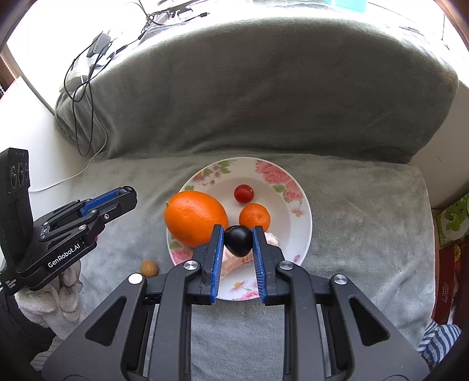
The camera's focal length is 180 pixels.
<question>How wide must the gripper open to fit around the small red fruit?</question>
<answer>Approximately 1.0 inches</answer>
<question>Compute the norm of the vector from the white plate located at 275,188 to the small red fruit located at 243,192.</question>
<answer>Approximately 1.6 inches</answer>
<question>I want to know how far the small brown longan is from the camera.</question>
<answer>Approximately 8.1 inches</answer>
